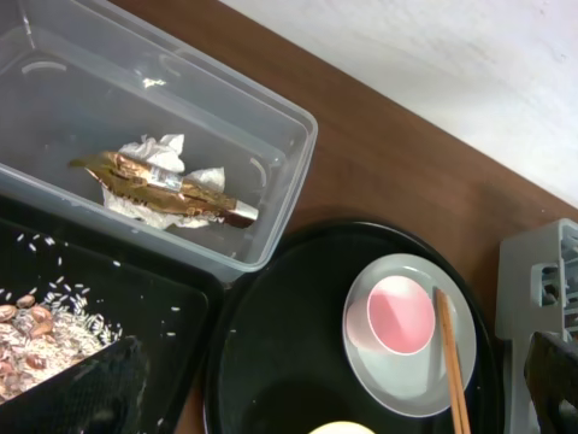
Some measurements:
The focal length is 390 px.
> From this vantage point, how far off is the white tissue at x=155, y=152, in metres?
~0.381 m
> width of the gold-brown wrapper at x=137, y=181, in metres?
~0.039 m
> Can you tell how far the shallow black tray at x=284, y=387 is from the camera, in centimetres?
~40.6 cm
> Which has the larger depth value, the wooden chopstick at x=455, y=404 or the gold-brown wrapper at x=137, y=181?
the wooden chopstick
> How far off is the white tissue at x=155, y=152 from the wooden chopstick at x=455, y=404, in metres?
~0.422 m
